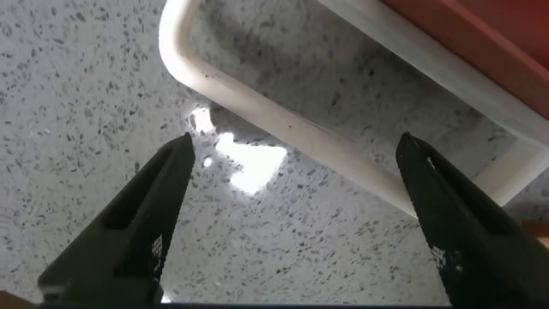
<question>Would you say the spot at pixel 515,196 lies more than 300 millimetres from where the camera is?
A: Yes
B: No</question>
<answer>B</answer>
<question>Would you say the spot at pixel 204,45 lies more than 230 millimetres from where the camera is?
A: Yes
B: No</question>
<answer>B</answer>
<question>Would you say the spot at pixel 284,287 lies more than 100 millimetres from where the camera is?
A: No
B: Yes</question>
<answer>B</answer>
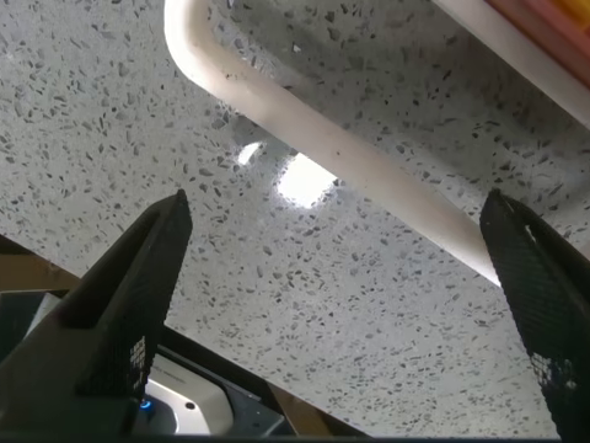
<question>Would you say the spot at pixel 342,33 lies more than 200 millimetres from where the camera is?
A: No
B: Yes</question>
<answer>A</answer>
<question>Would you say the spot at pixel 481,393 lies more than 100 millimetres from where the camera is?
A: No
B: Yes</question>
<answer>B</answer>
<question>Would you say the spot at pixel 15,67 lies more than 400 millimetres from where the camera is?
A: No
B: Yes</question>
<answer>A</answer>
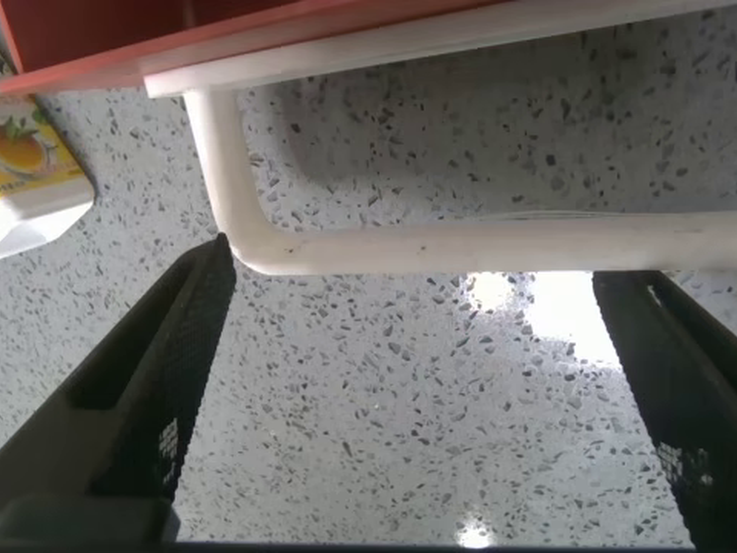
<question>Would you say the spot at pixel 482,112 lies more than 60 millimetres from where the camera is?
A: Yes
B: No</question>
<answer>A</answer>
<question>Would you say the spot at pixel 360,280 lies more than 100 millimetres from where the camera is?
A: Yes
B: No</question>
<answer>A</answer>
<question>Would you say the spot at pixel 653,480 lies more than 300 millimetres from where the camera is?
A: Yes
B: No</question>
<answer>B</answer>
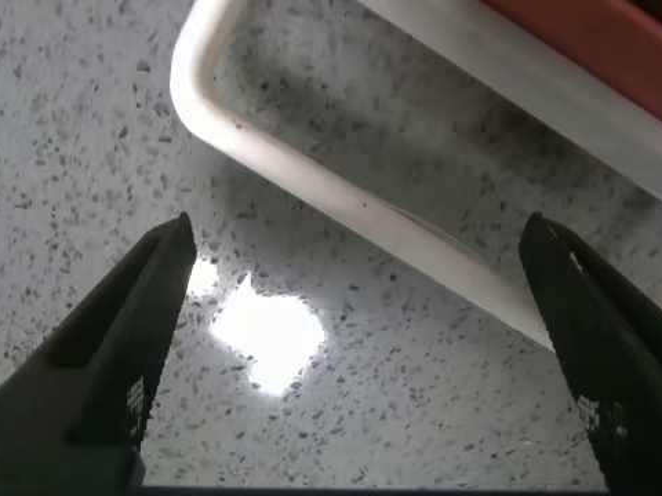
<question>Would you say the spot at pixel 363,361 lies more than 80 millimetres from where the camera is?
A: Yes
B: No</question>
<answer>A</answer>
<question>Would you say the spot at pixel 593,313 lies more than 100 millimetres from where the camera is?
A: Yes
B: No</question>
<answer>B</answer>
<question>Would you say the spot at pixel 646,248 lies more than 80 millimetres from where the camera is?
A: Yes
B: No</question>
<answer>A</answer>
